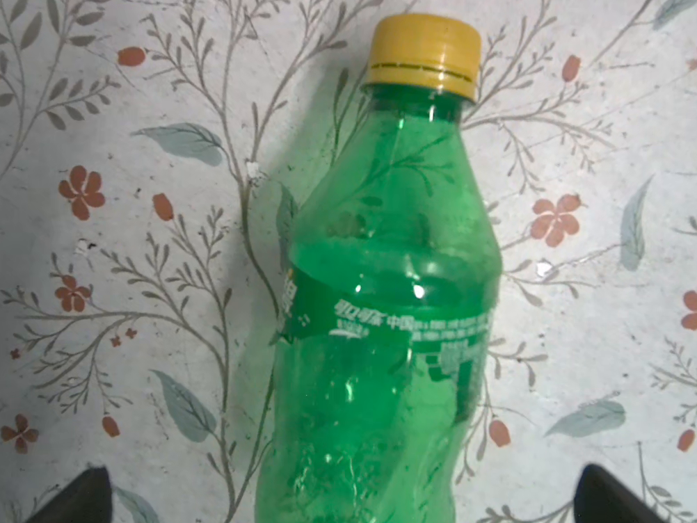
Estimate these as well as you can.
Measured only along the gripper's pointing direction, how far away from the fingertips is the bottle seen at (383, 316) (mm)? About 28mm
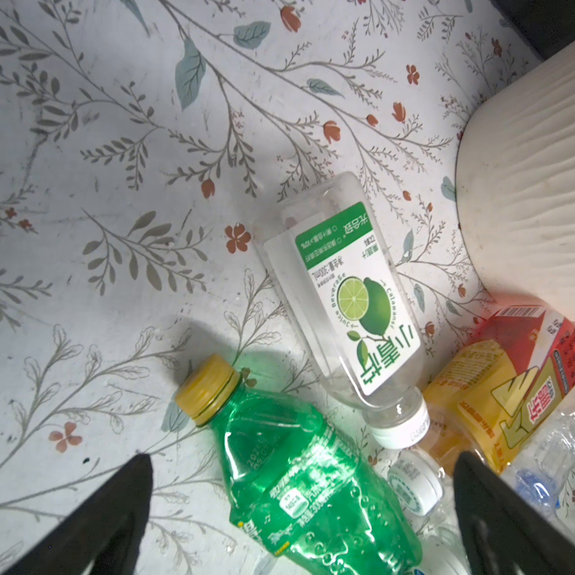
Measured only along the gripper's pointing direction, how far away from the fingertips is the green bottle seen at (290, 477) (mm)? About 44mm
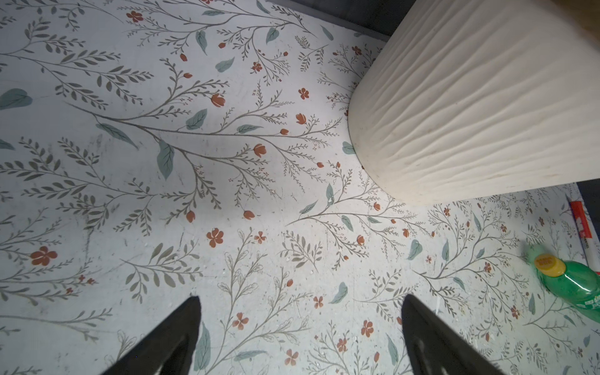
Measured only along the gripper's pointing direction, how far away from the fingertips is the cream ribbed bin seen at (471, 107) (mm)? About 109mm
